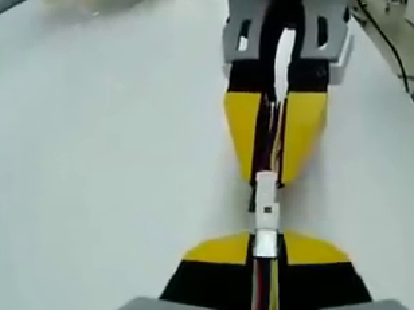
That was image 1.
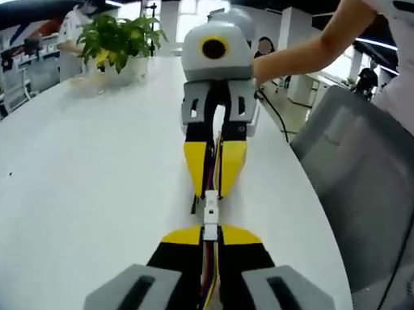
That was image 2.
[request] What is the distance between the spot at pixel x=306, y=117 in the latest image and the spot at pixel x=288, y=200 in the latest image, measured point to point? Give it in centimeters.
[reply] Around 325.0 cm
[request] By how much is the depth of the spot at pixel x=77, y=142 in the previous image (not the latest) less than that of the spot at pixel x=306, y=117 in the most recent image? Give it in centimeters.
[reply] 255.9 cm
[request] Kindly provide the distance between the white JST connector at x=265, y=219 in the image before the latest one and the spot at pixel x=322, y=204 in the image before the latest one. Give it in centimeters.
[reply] Around 10.0 cm
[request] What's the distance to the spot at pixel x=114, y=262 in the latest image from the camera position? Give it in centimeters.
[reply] Around 13.4 cm
